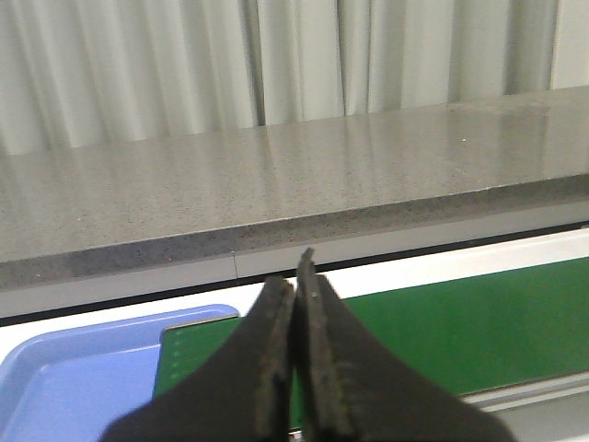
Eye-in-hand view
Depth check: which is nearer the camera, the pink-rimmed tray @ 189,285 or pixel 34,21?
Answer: not in the image
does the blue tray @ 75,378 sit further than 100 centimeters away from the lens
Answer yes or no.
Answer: no
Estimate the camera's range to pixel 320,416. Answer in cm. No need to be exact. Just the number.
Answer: 7
